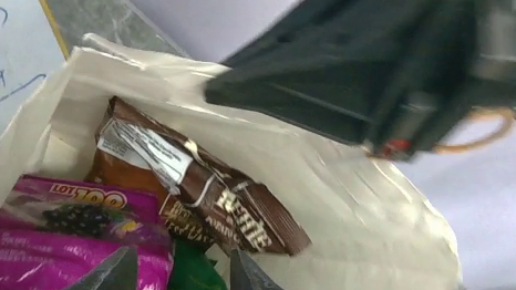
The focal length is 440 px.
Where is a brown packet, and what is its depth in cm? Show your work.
Location: (237, 208)
Edges: (97, 133), (300, 250)
Size in pixels = √((300 − 97)² + (250 − 133)²) = 234 px
Actual size ≈ 15.9 cm
Depth = focal length × actual size ÷ size in pixels = 440 × 15.9 ÷ 234 = 29.9 cm
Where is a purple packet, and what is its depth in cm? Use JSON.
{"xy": [54, 228], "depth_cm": 30.8}
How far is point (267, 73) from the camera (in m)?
0.182
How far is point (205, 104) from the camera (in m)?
0.232
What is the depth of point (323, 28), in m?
0.159
